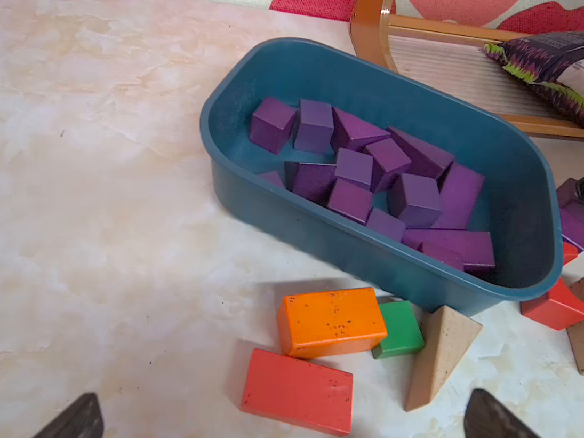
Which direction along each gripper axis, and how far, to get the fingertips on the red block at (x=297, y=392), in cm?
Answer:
Right 1.0 cm; down 8.7 cm; forward 6.9 cm.
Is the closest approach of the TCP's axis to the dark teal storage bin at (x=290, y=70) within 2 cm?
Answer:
No.
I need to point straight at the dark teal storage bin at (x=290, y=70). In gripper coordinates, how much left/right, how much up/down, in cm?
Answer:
Right 1.0 cm; up 4.4 cm.
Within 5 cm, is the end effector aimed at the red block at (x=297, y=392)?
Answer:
No.
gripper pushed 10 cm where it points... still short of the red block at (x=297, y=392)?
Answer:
No.
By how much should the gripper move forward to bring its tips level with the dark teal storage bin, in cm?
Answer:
26.7 cm.
